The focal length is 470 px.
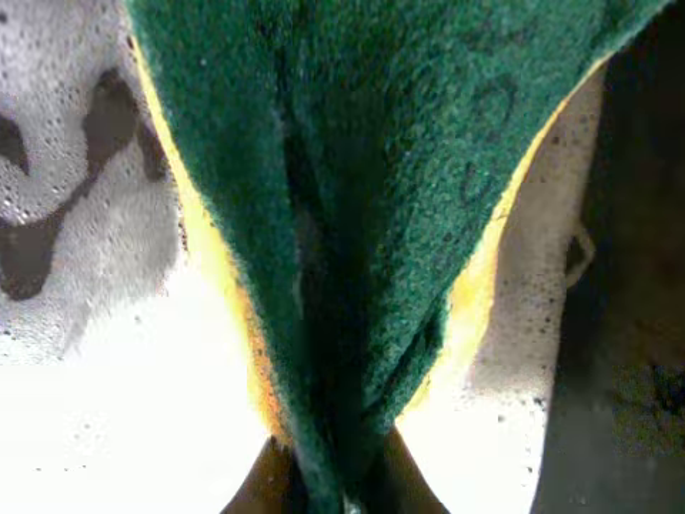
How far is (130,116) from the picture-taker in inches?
2.93

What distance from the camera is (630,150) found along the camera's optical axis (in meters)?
0.07

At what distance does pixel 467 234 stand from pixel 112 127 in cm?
6.0

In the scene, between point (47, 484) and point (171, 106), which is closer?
point (171, 106)

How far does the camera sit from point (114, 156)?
0.252ft

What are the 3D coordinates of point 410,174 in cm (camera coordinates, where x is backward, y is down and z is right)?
(-6.8, -1.2, 1.0)

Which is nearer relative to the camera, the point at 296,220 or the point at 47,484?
the point at 296,220

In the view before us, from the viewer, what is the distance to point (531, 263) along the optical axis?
0.289 ft

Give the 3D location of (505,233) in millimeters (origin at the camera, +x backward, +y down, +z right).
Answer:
(-86, -4, 30)

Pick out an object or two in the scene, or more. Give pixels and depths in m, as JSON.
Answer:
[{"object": "small black tray", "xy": [645, 257], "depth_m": 0.071}, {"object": "green-yellow sponge", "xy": [353, 172], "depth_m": 0.070}]

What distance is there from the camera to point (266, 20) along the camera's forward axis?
0.07 m

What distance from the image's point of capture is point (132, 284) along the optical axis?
8.5 centimetres

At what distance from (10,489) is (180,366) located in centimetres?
5.4

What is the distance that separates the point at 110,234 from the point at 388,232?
0.05m

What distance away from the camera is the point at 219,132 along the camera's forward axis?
6.7cm

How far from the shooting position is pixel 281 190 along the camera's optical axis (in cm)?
7.3

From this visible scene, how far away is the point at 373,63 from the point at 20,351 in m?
0.09
